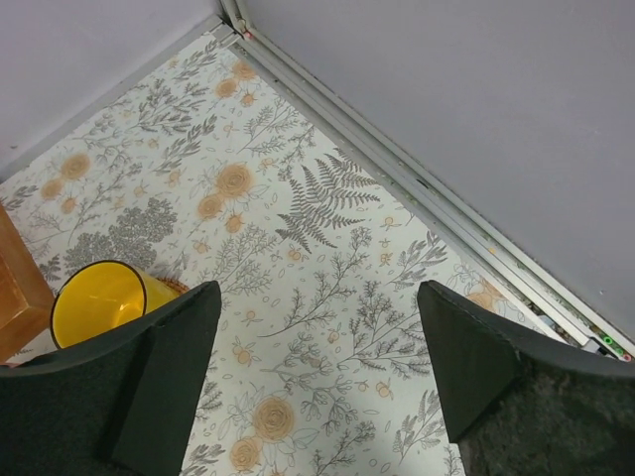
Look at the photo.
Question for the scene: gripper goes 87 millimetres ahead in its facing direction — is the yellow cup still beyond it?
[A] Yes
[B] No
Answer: A
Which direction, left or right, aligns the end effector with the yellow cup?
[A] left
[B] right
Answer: A
